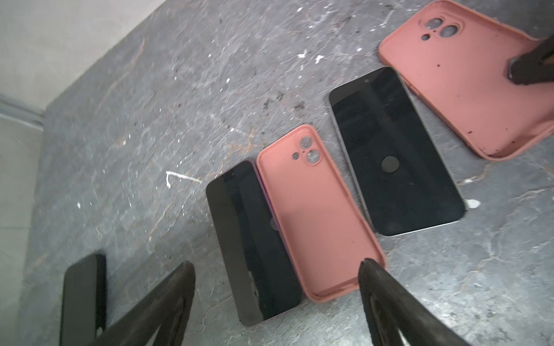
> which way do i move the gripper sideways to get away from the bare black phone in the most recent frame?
Right.
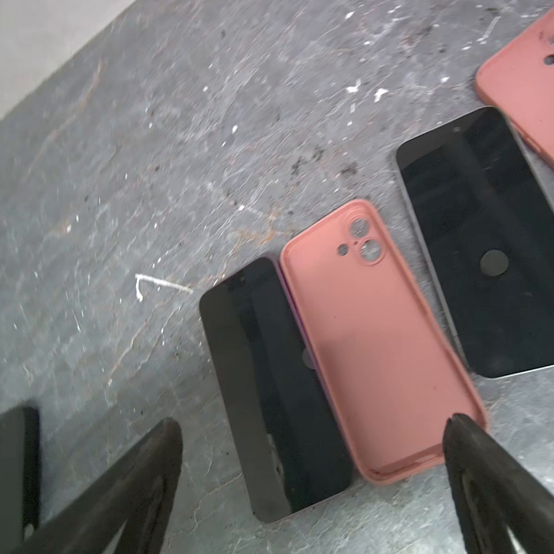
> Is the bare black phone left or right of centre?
Left.
